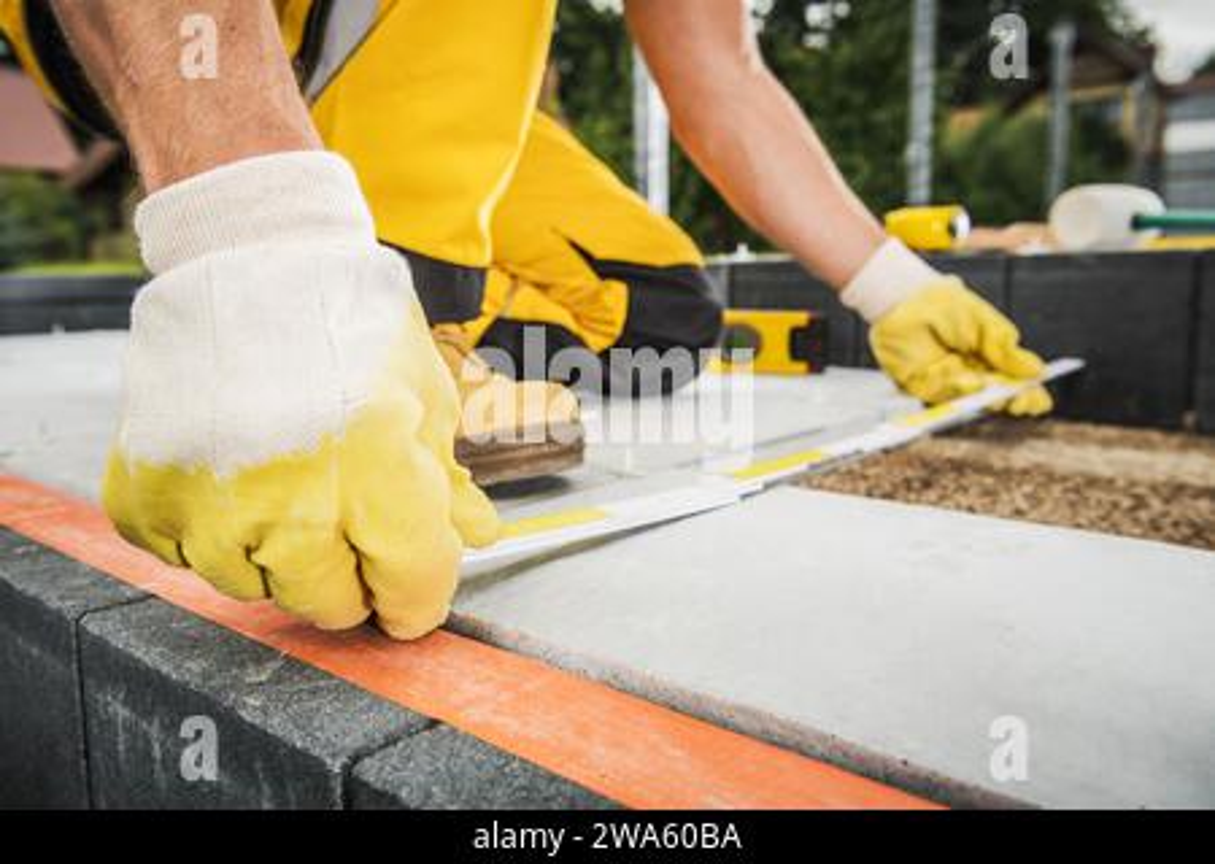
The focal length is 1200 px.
[request] Find the distance between the white glove cuff at pixel (255, 209) and the camera. A rough figure will do.
[reply] 52cm
[request] How far is the spot at pixel (330, 392) from where the picture was taken? A rough figure will do.
[reply] 50cm
[request] How far does the camera sit from the yellow work glove at pixel (292, 406)? A rough figure will do.
[reply] 50cm
